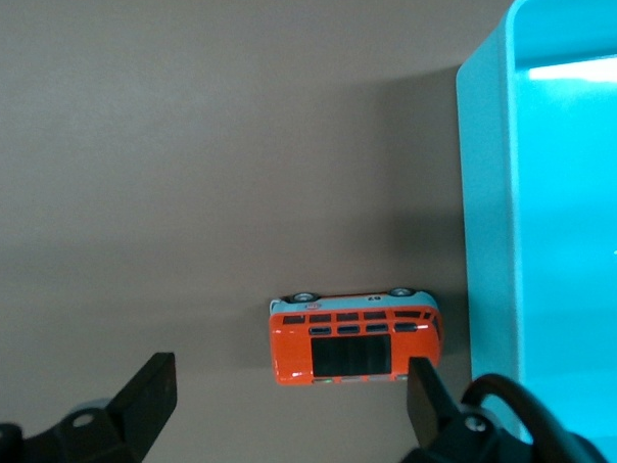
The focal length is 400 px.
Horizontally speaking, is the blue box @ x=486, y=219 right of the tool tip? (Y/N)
Y
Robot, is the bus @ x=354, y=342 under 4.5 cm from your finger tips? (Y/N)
N
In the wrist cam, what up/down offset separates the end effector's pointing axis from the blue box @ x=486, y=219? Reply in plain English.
In the end effector's frame, the blue box @ x=486, y=219's up/down displacement from the approach line is 5.2 cm up.
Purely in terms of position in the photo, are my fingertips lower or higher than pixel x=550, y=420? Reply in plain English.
In the photo, the fingertips appear higher than pixel x=550, y=420.
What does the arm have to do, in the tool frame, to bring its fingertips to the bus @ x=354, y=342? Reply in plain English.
In the end effector's own frame, reaching the bus @ x=354, y=342 takes a move of 3.4 cm right, 2.8 cm down and 8.3 cm forward.
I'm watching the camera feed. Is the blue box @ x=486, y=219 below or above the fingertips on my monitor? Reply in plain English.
The blue box @ x=486, y=219 appears above the fingertips in the photo.
